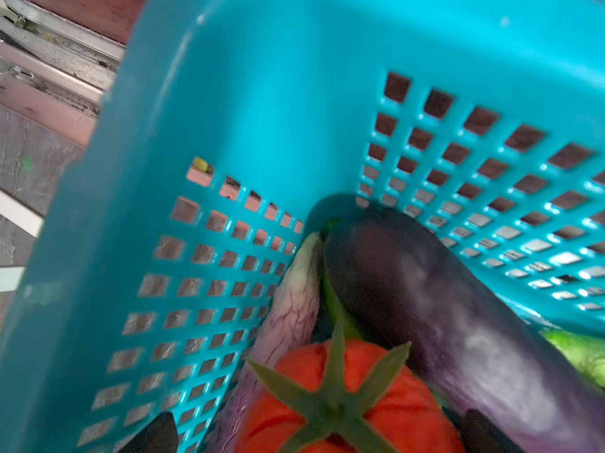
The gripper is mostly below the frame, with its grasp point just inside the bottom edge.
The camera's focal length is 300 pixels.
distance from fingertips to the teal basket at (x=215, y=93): 4 in
